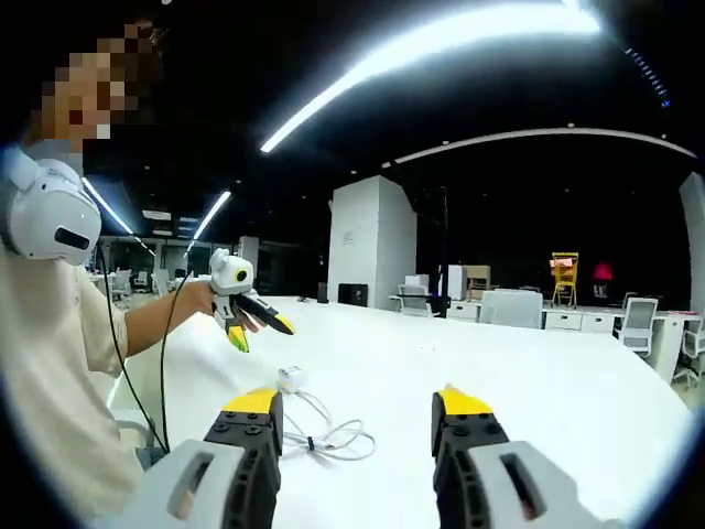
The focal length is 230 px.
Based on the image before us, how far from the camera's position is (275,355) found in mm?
491

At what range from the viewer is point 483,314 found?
1418 millimetres

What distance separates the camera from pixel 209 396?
25.8 centimetres

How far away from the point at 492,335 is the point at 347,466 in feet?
2.577

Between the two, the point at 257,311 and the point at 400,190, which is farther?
the point at 400,190

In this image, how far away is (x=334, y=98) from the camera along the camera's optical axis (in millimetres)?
1652

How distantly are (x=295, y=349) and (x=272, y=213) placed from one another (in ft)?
16.231

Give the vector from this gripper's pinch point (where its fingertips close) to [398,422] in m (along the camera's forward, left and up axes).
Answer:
(0.127, -0.043, -0.127)

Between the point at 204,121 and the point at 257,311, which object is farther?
the point at 204,121

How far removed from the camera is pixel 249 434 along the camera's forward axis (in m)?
0.062

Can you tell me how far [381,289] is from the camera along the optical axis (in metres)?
3.241

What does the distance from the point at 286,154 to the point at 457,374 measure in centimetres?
333.3

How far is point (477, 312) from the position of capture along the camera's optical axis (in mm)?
2199

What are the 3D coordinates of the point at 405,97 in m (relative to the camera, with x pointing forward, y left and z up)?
(1.734, -0.490, 1.781)

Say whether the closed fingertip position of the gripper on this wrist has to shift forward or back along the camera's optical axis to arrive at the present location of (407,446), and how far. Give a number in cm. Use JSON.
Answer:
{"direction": "forward", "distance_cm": 7.5}

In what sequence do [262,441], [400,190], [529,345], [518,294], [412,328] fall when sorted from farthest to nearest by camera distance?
1. [400,190]
2. [518,294]
3. [412,328]
4. [529,345]
5. [262,441]

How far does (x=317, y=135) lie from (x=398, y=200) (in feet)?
5.262

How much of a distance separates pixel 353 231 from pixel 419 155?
1461 mm

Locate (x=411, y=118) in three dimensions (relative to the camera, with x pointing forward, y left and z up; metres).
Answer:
(2.039, -0.602, 1.744)

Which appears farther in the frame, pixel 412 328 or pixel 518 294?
pixel 518 294

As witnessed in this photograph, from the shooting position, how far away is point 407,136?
234.8cm

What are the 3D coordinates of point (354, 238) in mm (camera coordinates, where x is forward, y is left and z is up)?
(3391, 24, 598)

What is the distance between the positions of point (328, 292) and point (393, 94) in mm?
2919

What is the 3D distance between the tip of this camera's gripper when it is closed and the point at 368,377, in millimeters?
305

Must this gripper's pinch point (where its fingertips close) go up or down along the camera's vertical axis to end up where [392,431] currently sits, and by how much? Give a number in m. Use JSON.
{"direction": "down", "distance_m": 0.126}

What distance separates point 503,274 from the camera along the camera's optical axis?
3267mm

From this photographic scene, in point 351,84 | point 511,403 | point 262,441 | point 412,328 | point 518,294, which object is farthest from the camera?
point 351,84
